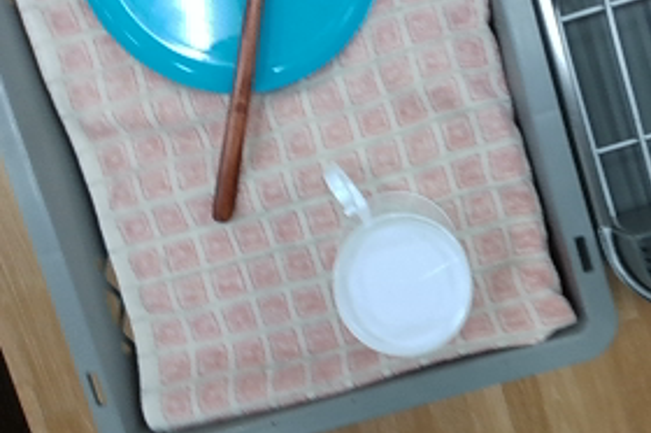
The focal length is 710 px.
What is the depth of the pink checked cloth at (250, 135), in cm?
41.1
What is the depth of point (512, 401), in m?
0.518
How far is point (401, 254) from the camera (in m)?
0.334
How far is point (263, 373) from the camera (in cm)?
41.5
